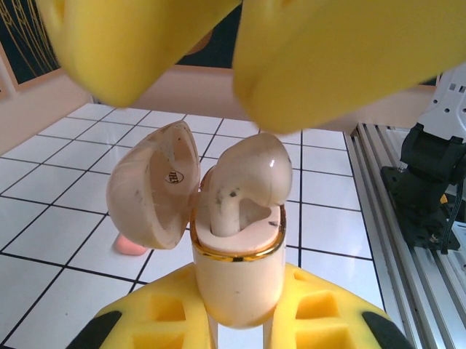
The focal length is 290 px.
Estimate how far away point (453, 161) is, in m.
0.38
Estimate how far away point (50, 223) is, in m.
0.43
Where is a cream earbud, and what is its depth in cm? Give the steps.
Pixel: (253, 170)
Endpoints: (208, 206), (287, 155)
Size in the image = √((287 − 208)² + (206 − 155)²) = 94 px
Physical size ≈ 2.0 cm
Distance = focal length × physical size ÷ size in the image = 290 × 2.0 ÷ 94 = 6.2 cm
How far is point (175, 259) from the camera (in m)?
0.39
